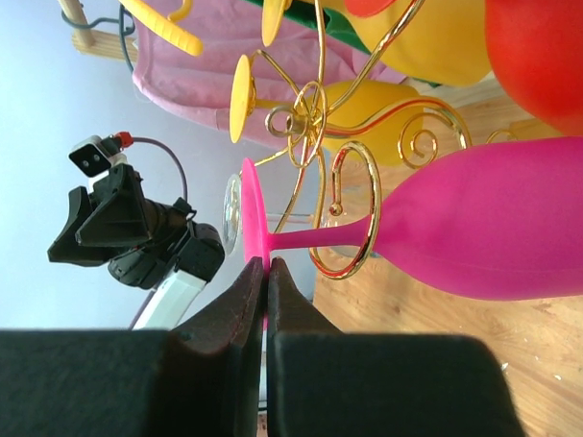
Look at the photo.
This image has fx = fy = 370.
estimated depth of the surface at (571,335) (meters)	0.383
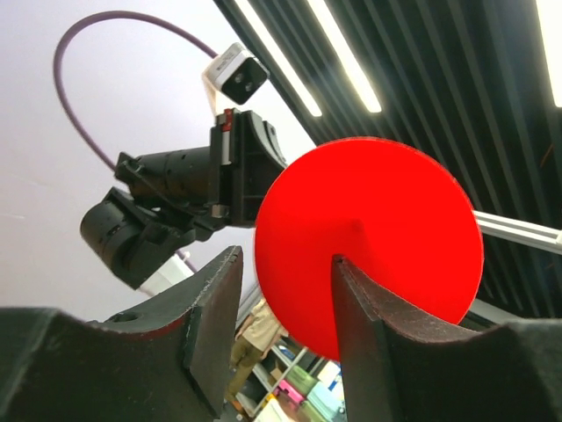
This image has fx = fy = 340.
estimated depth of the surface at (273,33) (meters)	2.863
